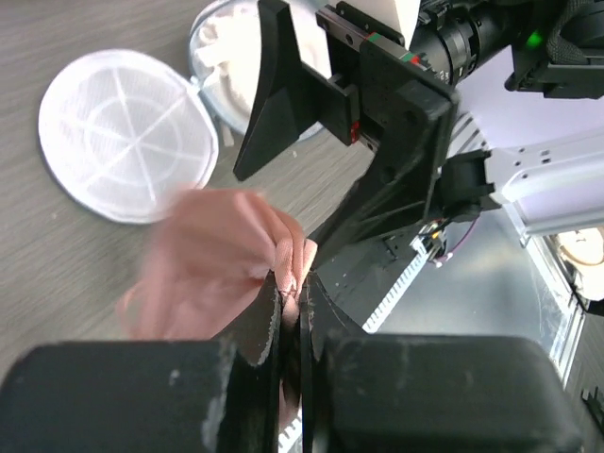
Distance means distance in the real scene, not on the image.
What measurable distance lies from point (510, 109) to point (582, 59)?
58.2 centimetres

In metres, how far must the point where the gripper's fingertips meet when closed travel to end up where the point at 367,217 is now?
0.082

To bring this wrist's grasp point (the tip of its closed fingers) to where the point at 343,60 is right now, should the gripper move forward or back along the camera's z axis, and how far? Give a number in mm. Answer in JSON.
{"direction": "forward", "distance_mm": 75}

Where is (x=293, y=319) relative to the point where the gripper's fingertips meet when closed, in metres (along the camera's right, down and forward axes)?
(0.001, 0.005, -0.056)

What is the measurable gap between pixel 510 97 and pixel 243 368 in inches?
32.95

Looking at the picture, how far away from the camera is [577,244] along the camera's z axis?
34.12 inches

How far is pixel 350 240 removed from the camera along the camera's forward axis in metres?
0.232

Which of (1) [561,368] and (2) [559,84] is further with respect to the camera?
(1) [561,368]

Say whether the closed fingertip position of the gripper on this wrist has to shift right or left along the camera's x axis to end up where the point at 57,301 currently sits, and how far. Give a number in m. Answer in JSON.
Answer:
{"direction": "left", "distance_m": 0.211}

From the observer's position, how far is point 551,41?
0.219 m

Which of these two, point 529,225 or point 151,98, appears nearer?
point 151,98

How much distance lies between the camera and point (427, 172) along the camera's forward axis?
19.3cm

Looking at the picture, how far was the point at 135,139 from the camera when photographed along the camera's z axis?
0.374 metres

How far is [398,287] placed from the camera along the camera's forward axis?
557 mm

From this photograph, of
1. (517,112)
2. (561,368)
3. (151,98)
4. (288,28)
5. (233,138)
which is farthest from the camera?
(561,368)

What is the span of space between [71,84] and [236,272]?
292 millimetres

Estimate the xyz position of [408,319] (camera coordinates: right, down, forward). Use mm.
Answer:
(159, 137, 557)

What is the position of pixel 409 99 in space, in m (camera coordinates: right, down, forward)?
(0.046, -0.056, 0.159)

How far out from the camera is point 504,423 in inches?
1.16

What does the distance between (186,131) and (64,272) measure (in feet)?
0.582

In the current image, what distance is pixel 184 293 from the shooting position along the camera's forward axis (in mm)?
171

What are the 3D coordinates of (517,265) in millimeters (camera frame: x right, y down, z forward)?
(449, 78, 768)

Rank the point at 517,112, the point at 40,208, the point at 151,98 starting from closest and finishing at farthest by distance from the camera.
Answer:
the point at 40,208 < the point at 151,98 < the point at 517,112

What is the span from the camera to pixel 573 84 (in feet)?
0.756

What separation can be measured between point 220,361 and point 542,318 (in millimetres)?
933

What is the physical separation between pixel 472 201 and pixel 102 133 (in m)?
0.445
